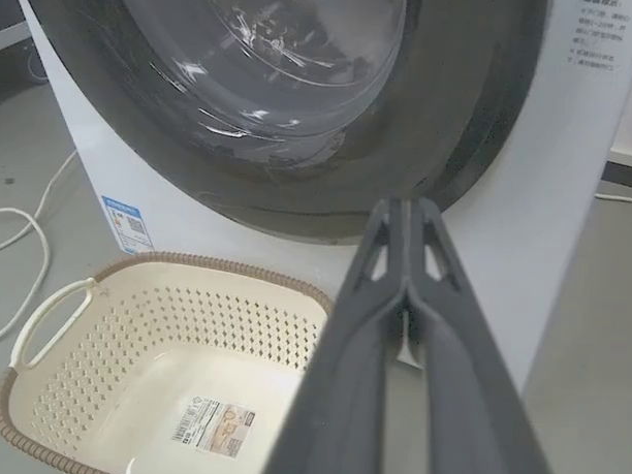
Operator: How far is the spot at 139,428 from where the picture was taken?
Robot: 66.5 cm
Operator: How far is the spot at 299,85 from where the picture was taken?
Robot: 51.1 cm
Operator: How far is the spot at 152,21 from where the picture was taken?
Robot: 54.6 cm
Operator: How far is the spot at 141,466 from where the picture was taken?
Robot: 62.8 cm
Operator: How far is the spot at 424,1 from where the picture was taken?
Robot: 32.8 cm
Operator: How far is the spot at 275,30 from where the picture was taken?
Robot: 49.9 cm
